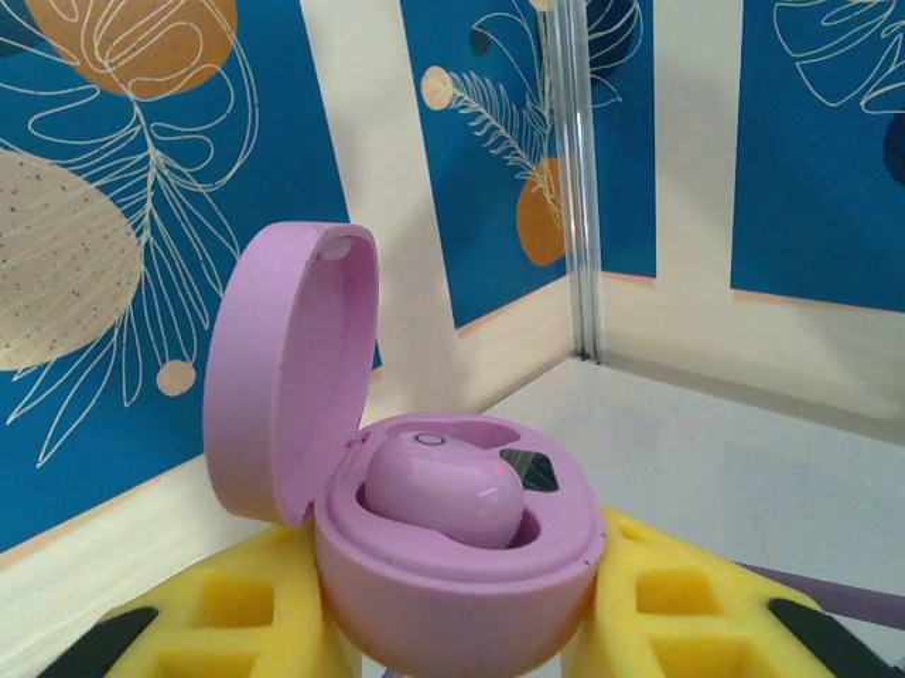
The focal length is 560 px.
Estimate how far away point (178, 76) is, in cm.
49.1
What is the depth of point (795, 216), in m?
0.667
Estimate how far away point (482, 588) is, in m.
0.059
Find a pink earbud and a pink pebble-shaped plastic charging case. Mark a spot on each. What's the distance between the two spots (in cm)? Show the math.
Pink earbud: pixel (431, 480), depth ≈ 6.8 cm
Pink pebble-shaped plastic charging case: pixel (434, 606), depth ≈ 5.9 cm
Gap in the image plane ≈ 1.1 cm
Depth gap = 6.8 − 5.9 = 0.9 cm
Distance = √(gap in the image plane² + depth gap²) = √(1.1² + 0.9²) = 1.4 cm
